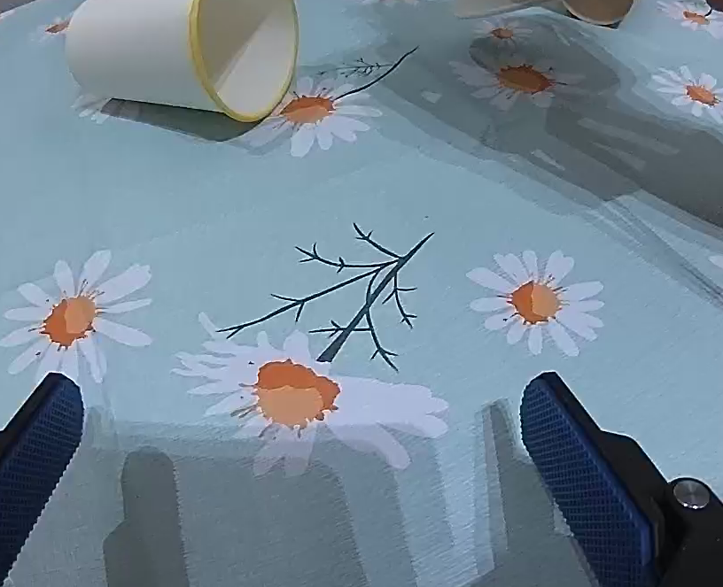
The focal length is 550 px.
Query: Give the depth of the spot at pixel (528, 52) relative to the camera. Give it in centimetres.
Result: approximately 25.6 cm
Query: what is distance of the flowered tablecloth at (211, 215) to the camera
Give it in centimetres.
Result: approximately 18.3 cm
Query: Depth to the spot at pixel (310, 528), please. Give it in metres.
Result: approximately 0.117 m
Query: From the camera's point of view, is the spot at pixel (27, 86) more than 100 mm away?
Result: yes
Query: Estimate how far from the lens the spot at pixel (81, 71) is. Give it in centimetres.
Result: approximately 20.9 cm
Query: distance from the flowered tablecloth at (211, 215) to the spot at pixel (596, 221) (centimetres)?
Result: approximately 13.5 cm
